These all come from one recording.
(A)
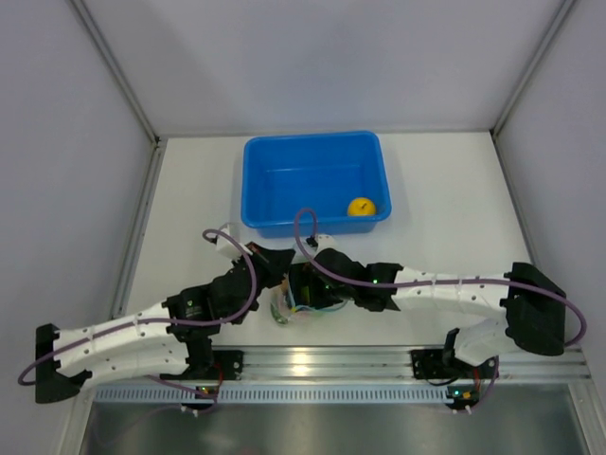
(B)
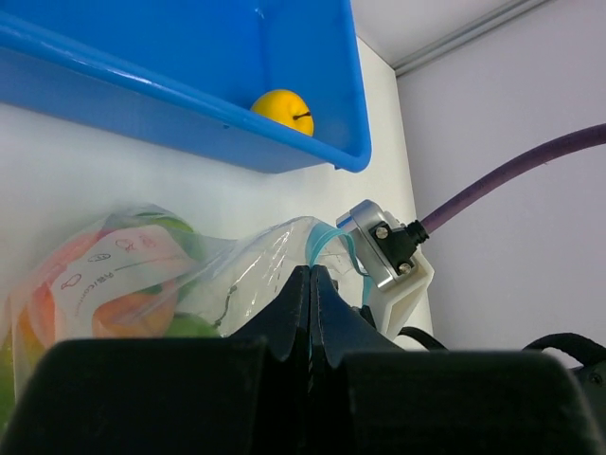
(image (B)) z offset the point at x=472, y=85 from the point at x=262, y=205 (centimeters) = 34.5
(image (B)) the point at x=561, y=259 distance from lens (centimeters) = 65.0
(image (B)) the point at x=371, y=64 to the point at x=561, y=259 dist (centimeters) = 53.2
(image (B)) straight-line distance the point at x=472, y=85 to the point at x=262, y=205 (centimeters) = 60.6
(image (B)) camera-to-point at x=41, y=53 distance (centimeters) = 18.7
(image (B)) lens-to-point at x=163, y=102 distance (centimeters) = 24.1
